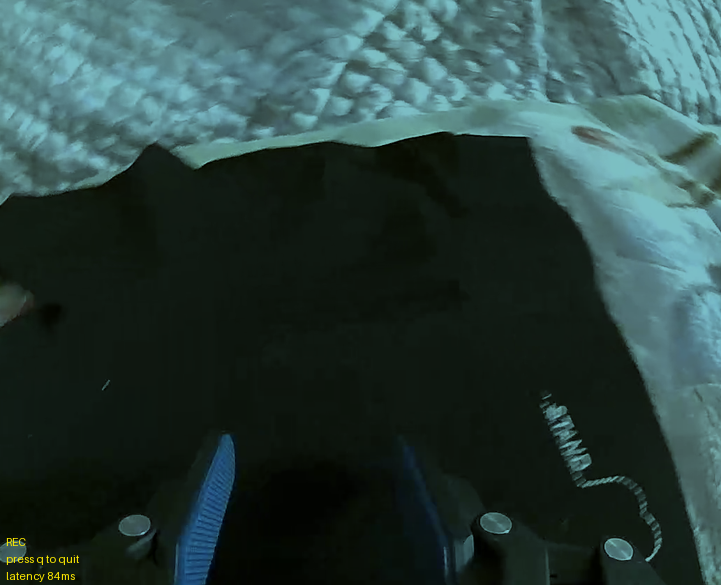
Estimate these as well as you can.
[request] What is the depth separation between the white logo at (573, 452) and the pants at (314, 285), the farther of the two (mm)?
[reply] 78
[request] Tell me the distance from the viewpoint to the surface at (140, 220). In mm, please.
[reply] 277
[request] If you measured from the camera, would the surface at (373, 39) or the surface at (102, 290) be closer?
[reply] surface at (102, 290)
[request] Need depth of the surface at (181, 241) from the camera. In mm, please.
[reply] 255
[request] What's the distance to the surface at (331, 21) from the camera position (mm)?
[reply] 365
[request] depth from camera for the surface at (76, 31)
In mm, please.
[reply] 362
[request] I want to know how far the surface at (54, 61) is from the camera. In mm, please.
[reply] 369
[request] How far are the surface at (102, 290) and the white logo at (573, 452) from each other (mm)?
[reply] 256
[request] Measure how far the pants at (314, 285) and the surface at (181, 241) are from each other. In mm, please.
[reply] 107
